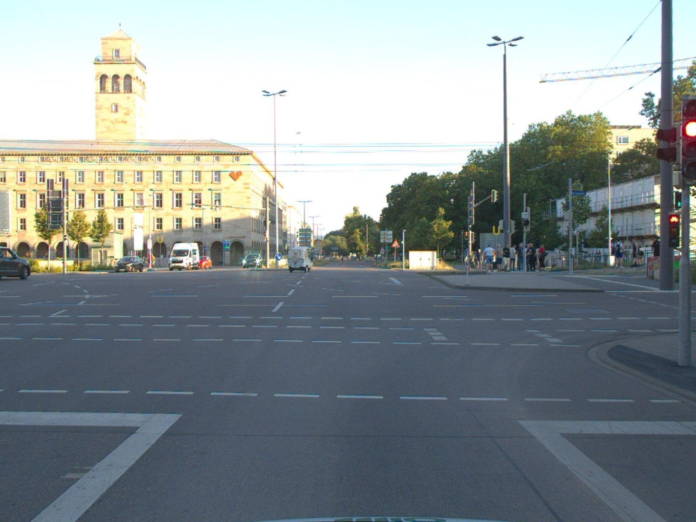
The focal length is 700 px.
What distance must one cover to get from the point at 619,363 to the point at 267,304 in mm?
11363

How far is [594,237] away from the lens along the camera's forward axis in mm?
72042

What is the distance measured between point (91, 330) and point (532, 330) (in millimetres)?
8750

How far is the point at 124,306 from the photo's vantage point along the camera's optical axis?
19.1 m

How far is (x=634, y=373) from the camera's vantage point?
31.0 ft

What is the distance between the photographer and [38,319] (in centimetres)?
1588

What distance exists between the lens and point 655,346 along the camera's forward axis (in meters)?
12.1

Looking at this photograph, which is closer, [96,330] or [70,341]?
[70,341]

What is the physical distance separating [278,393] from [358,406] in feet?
3.47

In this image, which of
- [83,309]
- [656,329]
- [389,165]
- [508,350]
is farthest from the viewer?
[389,165]

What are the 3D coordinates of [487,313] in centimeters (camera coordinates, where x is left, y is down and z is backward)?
(-343, 124, -1726)

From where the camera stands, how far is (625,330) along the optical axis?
1429 cm

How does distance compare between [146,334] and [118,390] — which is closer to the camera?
[118,390]

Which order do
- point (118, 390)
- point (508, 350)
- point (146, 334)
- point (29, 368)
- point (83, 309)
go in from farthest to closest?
point (83, 309)
point (146, 334)
point (508, 350)
point (29, 368)
point (118, 390)

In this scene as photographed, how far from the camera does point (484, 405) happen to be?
24.4ft

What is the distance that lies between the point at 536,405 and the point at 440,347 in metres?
4.31

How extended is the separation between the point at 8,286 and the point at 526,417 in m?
27.5

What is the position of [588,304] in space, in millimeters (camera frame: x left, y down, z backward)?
(-6628, 1143, -19312)

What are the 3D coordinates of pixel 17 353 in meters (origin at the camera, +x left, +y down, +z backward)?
(4.91, 1.31, -10.48)

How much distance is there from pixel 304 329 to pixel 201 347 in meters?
3.07

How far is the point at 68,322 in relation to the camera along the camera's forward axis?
50.0ft

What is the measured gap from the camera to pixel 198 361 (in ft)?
32.7

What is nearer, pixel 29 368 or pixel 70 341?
pixel 29 368
